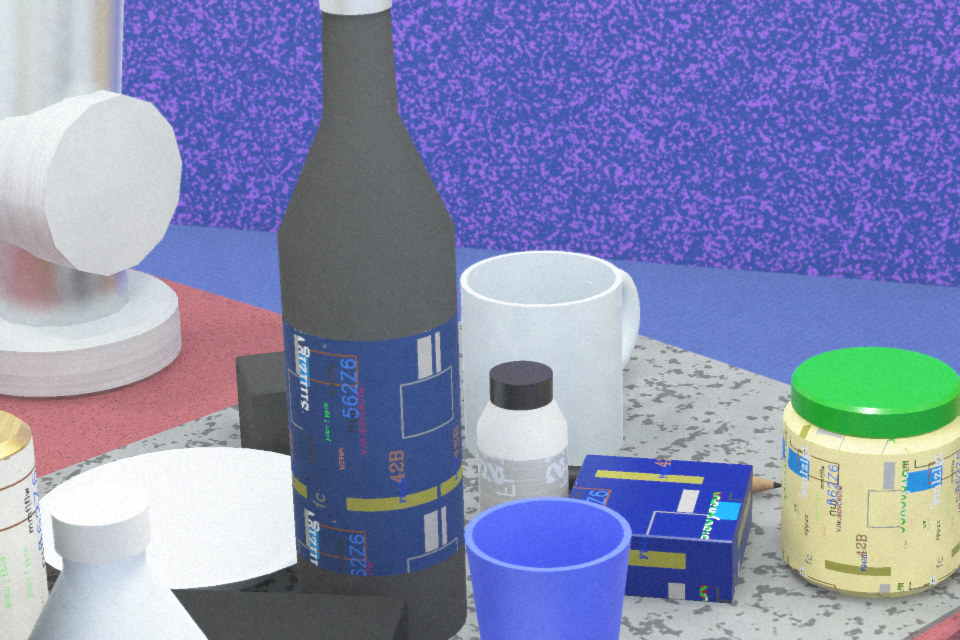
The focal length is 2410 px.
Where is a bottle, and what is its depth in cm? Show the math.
Pixel: (521, 437)
Opposite edges: (477, 438), (567, 435)
Apparent size = sqrt((567 - 477)^2 + (438 - 435)^2) = 90 px
Real size ≈ 4.2 cm
Distance = focal length * real size / apparent size = 2410 * 4.2 / 90 = 112.5 cm
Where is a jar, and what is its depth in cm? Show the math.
Pixel: (872, 472)
Opposite edges: (870, 347), (870, 597)
Apparent size = 597 - 347 = 250 px
Real size ≈ 11.8 cm
Distance = focal length * real size / apparent size = 2410 * 11.8 / 250 = 113.8 cm
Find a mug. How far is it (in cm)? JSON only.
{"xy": [552, 338], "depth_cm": 121.4}
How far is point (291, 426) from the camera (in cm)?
105.2
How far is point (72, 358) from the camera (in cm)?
134.3
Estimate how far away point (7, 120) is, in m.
1.328
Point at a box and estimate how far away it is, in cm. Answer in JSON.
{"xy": [675, 522], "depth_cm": 111.0}
